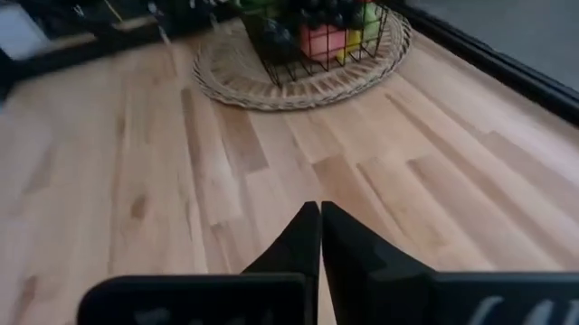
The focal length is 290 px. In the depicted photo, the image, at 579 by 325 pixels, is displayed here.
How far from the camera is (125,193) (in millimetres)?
342

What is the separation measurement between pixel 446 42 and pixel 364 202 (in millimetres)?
314

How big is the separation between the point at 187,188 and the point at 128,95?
264mm

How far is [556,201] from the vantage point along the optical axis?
26.6cm

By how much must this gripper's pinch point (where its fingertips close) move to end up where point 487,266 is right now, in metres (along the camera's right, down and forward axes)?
(0.146, 0.067, 0.129)

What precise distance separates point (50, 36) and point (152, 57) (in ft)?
0.958

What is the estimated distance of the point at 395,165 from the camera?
31.6 cm

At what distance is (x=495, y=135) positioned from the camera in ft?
1.066

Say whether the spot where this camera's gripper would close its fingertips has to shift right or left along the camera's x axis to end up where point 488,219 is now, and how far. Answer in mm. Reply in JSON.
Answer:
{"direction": "right", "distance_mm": 164}

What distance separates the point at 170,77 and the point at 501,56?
0.508 m

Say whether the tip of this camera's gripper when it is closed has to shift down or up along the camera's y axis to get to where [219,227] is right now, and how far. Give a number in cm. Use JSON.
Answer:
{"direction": "down", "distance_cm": 4.8}

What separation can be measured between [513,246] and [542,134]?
151 millimetres

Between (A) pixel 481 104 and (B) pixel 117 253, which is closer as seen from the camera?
(B) pixel 117 253

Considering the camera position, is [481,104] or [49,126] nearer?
[481,104]

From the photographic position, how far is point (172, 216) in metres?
0.311

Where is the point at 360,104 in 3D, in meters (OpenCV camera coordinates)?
(0.086, -0.077, 0.389)

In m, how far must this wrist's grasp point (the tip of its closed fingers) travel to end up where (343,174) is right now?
0.212

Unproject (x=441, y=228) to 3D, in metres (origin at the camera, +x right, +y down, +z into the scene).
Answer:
(0.131, 0.060, 0.264)

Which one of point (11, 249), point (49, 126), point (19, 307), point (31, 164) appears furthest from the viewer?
point (49, 126)

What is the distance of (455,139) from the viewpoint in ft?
1.077

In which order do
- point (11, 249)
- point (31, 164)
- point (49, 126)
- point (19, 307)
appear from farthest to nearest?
point (49, 126), point (31, 164), point (11, 249), point (19, 307)

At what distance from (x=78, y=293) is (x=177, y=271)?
94 millimetres

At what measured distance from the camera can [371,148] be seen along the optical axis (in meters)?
0.337

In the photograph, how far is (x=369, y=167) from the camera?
0.319 metres

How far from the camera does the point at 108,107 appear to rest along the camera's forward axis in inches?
18.66

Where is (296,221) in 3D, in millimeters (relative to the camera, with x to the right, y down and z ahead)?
(0, 18, 87)

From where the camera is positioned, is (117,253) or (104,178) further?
(104,178)
